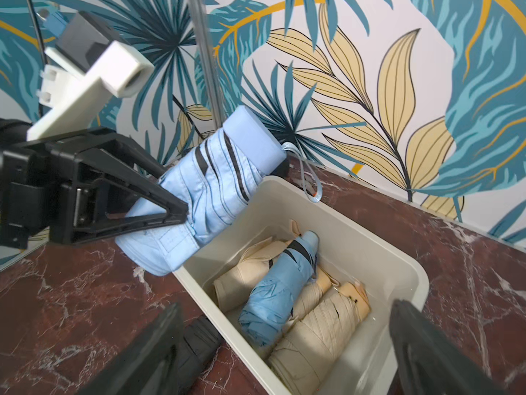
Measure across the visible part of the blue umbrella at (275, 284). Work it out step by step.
Physical size ≈ 5.7 cm
Edges: (263, 277), (297, 297)
Apparent size = sqrt((297 - 263)^2 + (297 - 277)^2) = 39 px
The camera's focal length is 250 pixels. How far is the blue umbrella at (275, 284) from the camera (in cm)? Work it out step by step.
Depth = focal length * physical size / apparent size = 250 * 5.7 / 39 = 36.5 cm
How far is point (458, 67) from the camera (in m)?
0.443
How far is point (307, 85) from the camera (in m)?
0.637
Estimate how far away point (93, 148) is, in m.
0.174
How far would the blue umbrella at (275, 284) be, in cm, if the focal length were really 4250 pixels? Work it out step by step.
Depth = focal length * physical size / apparent size = 4250 * 5.7 / 39 = 621.2 cm
